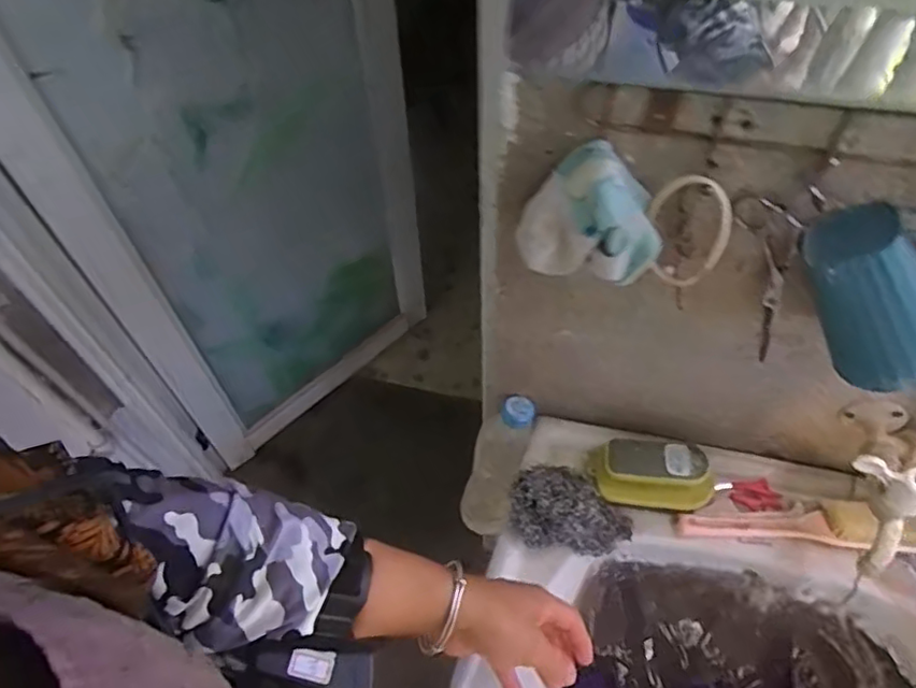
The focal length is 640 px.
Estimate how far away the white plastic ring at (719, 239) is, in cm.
40.7
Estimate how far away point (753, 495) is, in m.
0.617
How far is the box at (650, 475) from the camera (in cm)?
59.8
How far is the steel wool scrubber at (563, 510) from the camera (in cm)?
59.7
